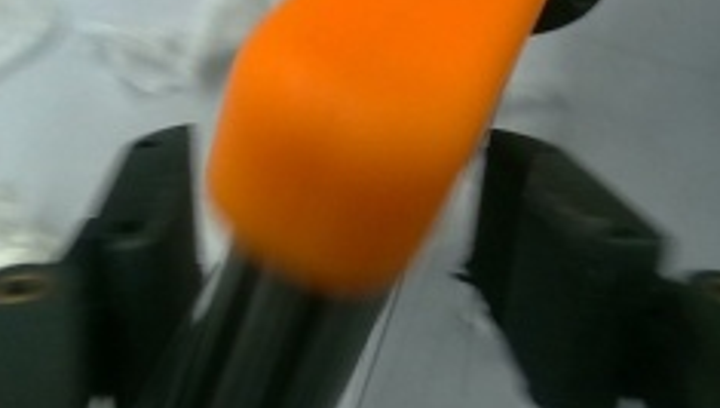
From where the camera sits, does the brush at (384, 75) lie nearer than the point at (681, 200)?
yes
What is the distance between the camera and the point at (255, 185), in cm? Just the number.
7.4
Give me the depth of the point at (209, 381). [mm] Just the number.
81
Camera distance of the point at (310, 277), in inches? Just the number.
3.0
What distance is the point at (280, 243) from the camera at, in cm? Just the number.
7.4
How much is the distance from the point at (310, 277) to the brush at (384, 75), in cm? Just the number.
2.5
